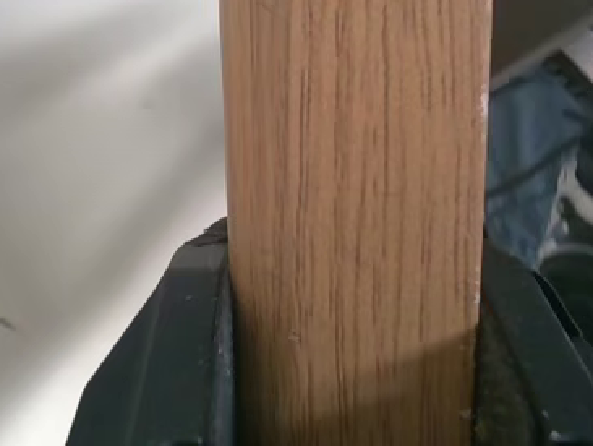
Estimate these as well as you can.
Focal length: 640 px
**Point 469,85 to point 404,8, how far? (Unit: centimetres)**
approx 1.0 centimetres

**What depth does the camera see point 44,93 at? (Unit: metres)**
I'd say 0.226 metres.

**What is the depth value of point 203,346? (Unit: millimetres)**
Roughly 66 millimetres from the viewpoint.

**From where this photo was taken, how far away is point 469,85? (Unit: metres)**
Around 0.067 metres.

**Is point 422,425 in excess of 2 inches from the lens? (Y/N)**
Y

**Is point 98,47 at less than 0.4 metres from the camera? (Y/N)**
Y

